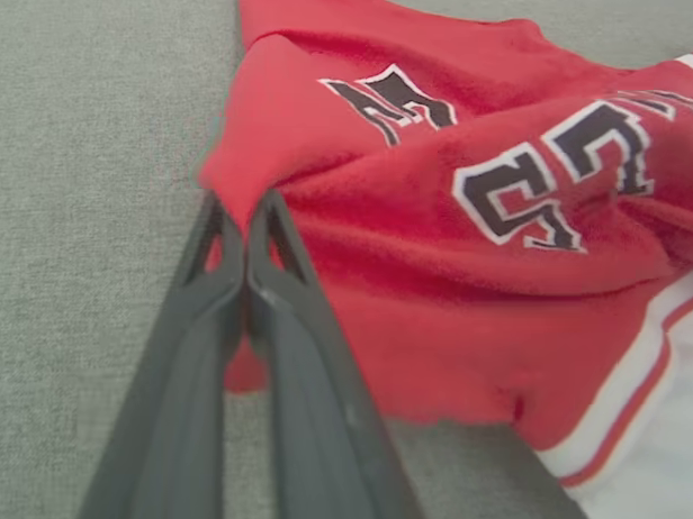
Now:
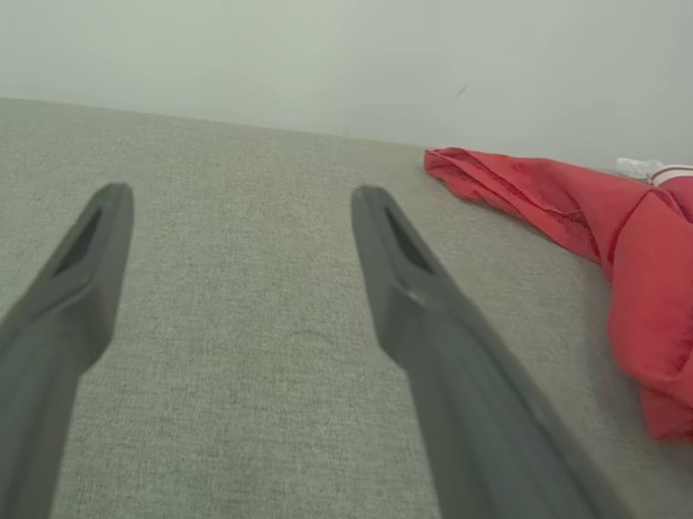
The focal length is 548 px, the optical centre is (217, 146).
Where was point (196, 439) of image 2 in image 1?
[56, 321]
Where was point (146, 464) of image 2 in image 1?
out of view
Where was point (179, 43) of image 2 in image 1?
out of view
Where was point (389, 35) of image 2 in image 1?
out of view
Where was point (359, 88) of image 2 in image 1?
out of view
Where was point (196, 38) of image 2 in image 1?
out of view
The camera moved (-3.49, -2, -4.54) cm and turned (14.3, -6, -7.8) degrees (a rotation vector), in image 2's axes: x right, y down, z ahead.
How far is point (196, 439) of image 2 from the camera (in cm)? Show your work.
Match in image 1: (56, 321)
Lens distortion: small
With the camera's turn undone = (56, 321) rotated by (-14.3, 6, 7.8) degrees = (68, 457)
Disparity in x = 68 − 196 = -128 px
Pixels from centre = 68 − 217 = -149 px
Depth = (focal length × move right − pixels from centre × move ahead) / disparity = (548 × (-3.49) − (-149) × (-4.54)) / (-128) = (-1912.52 − 676.46) / (-128) = -2588.98 / (-128) = 20.2 cm
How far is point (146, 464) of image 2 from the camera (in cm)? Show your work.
Match in image 1: out of view, so can't triangulate
Estimated depth ≈ 19.4 cm
